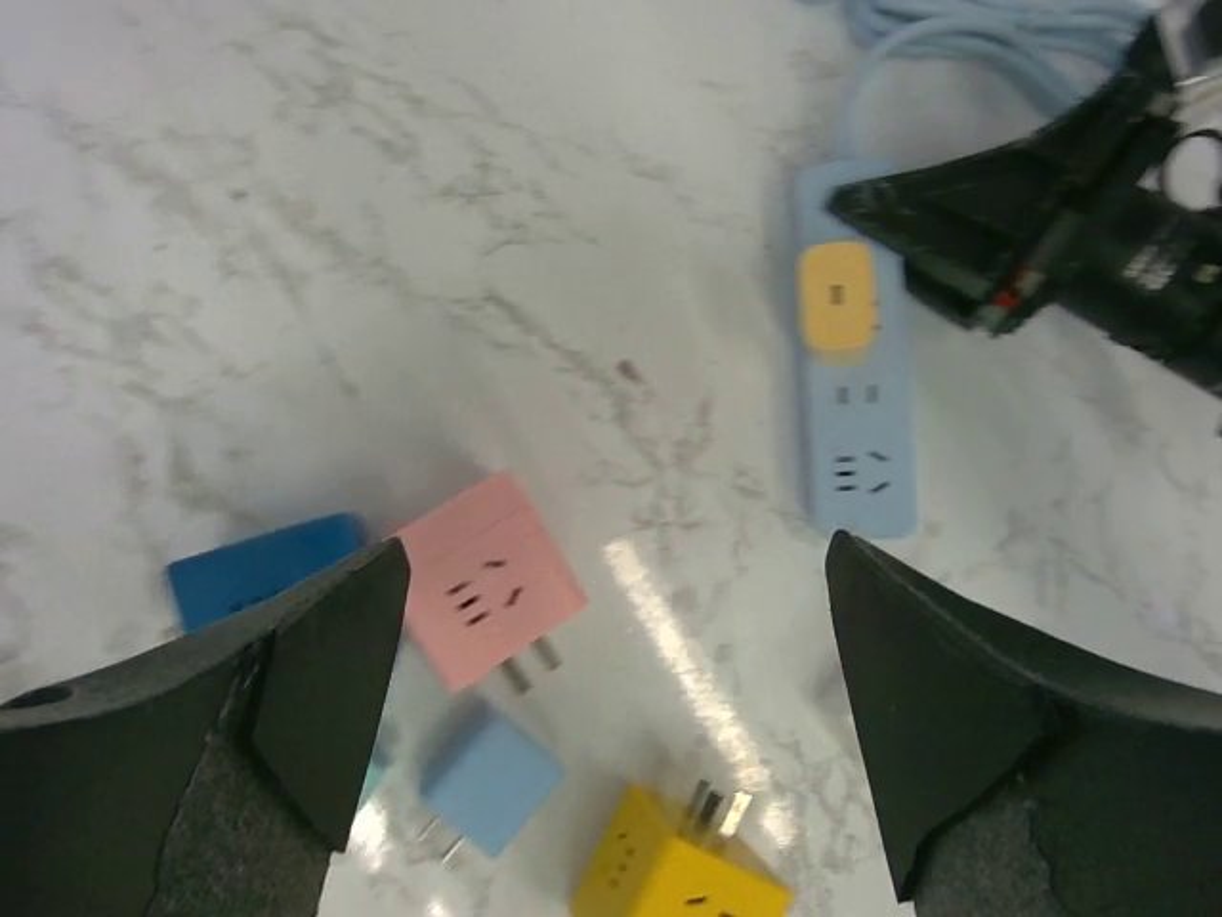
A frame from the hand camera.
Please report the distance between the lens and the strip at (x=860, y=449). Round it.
approximately 13 in
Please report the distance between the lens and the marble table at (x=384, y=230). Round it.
approximately 13 in
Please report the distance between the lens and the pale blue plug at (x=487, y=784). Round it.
approximately 11 in
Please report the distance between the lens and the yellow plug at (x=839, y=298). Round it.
approximately 12 in
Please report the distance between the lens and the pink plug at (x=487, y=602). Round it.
approximately 10 in
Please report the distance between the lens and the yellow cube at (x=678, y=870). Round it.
approximately 11 in
